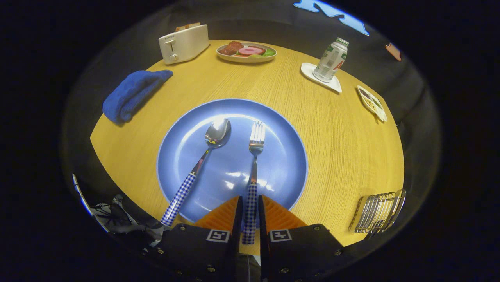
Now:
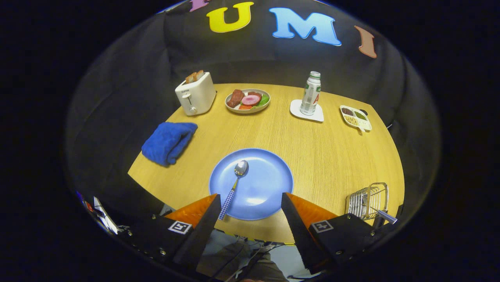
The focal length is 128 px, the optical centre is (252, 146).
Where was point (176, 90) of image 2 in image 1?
[160, 38]
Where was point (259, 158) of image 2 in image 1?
[250, 117]
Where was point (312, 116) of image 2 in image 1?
[328, 83]
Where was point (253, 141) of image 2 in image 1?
[245, 94]
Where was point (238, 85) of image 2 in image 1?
[239, 41]
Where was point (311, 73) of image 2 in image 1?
[338, 39]
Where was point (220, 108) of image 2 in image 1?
[209, 57]
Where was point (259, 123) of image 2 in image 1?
[258, 75]
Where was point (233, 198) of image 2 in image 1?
[194, 187]
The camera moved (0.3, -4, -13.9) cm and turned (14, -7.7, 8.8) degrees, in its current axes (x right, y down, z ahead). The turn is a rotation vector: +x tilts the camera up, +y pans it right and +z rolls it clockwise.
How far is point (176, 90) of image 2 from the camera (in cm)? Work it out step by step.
In image 1: (160, 38)
Lens distortion: too large to triangulate
Estimated depth ≈ 39.6 cm
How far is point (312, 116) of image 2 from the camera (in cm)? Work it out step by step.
In image 1: (328, 83)
Lens distortion: too large to triangulate
Estimated depth ≈ 44.1 cm
